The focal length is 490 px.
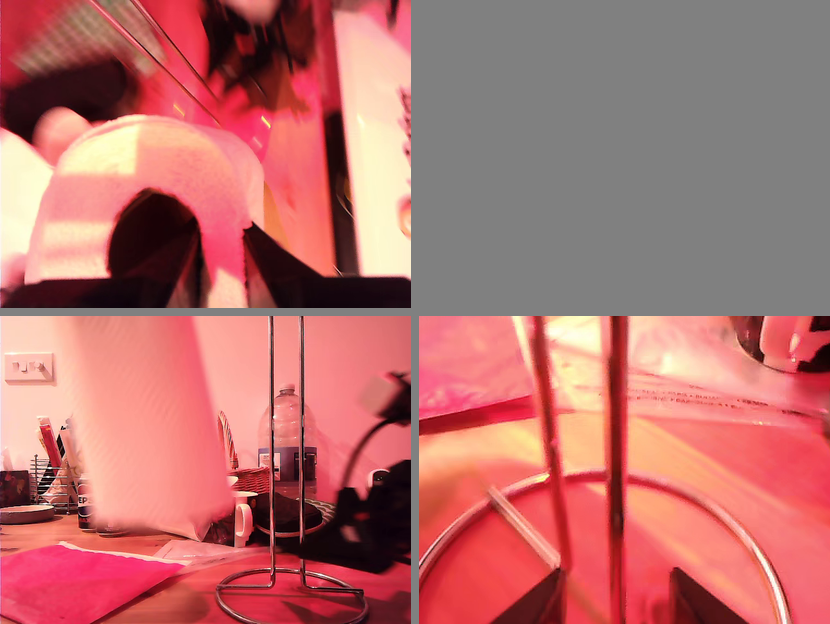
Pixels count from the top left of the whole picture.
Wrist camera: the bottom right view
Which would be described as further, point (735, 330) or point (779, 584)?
point (735, 330)

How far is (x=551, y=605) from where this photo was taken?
0.351 ft

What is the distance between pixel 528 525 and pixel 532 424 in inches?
2.46

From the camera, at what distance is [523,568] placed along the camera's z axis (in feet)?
0.605

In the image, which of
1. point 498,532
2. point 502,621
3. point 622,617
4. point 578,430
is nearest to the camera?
point 502,621

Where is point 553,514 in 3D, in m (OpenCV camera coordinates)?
(-0.029, 0.018, 0.202)

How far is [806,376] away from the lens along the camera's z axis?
0.878 feet

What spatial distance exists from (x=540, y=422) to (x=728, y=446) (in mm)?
90

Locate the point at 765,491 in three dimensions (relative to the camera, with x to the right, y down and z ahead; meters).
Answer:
(0.060, 0.009, 0.212)

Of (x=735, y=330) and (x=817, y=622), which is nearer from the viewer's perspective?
(x=817, y=622)

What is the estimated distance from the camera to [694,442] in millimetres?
233

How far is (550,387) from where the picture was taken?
0.258 m

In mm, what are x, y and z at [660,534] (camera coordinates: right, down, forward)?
(14, 26, 195)

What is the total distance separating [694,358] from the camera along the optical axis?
0.277 meters

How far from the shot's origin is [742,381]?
0.264 m

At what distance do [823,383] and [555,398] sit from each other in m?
0.139

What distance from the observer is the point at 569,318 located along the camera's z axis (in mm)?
302

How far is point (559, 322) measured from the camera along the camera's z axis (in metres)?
0.300

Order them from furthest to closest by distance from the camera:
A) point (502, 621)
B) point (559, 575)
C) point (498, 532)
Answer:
point (498, 532) → point (559, 575) → point (502, 621)

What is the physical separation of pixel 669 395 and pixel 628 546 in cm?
9.6

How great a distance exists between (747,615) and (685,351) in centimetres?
16.0

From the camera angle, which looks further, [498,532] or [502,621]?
[498,532]

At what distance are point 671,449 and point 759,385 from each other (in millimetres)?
68
